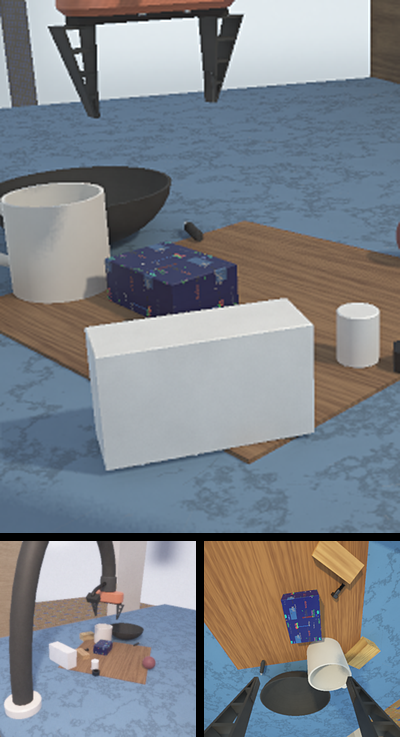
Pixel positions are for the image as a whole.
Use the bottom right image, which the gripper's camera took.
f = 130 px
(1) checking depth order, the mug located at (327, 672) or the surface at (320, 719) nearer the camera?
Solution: the mug located at (327, 672)
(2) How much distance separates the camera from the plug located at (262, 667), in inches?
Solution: 12.4 inches
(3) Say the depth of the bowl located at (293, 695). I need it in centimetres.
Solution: 39.0 centimetres
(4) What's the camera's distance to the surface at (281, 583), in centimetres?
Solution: 21.4 centimetres
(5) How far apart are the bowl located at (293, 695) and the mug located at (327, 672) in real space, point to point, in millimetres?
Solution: 160 millimetres
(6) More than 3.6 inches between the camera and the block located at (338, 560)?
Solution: yep
